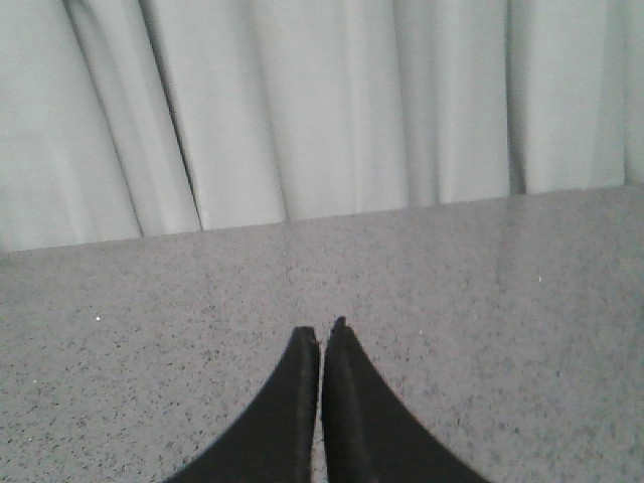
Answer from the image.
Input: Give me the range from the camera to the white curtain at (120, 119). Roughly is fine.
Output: 56 cm
